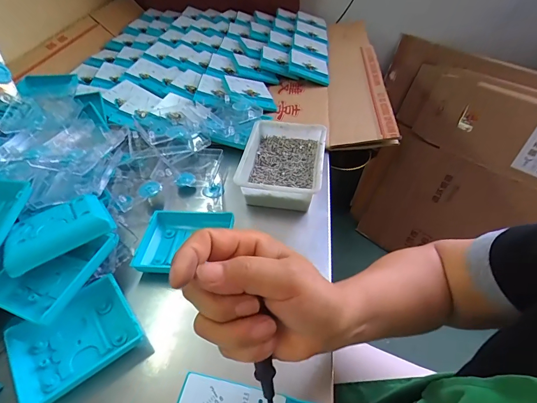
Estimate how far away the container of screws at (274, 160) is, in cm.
51.8
